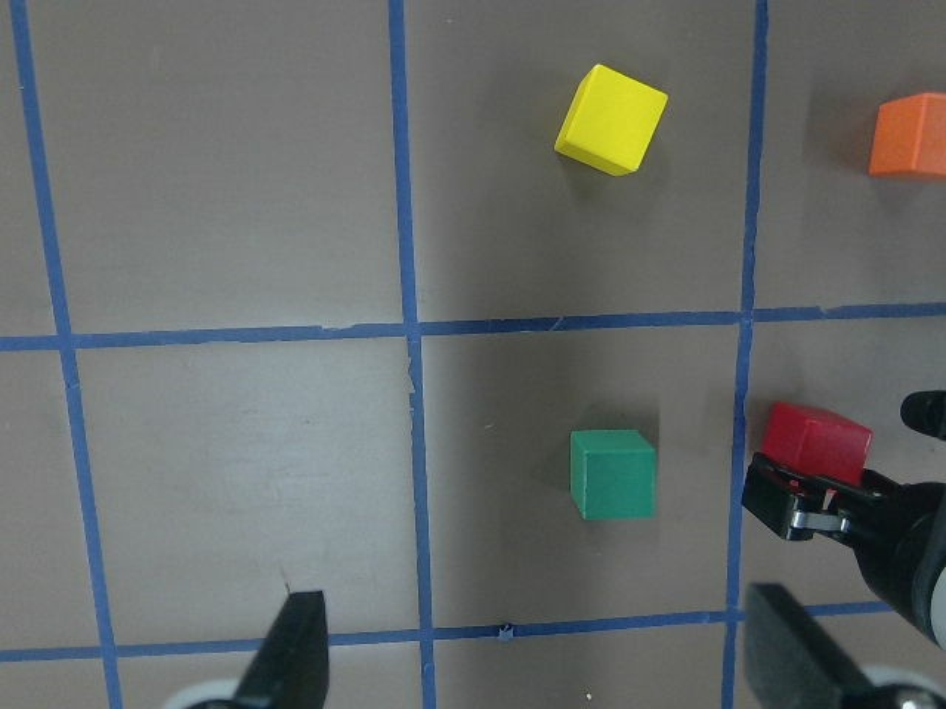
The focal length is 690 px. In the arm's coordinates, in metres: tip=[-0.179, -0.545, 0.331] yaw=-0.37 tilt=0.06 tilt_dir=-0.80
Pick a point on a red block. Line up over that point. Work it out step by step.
Red block: at (813, 442)
Spot straight below the gripper: (470, 372)
Gap right in the image ~ 0.230 m
Gap up in the image ~ -0.047 m
Image right, in the arm's axes = (cos(yaw), sin(yaw)) = (cos(-0.37), sin(-0.37)) = (0.932, -0.362)
Image up, in the arm's axes = (-sin(yaw), cos(yaw)) = (0.362, 0.932)
Move = gap right * image right + gap up * image up = 0.230 * (0.932, -0.362) + (-0.047) * (0.362, 0.932) = (0.197, -0.127) m
Goal = tip + move = (-0.179, -0.545) + (0.197, -0.127) = (0.018, -0.672) m
Distance to move = sqrt(0.197**2 + (-0.127)**2) = 0.234 m
Lined up already (within 0.02 m)? 0.234 >= 0.02, so no
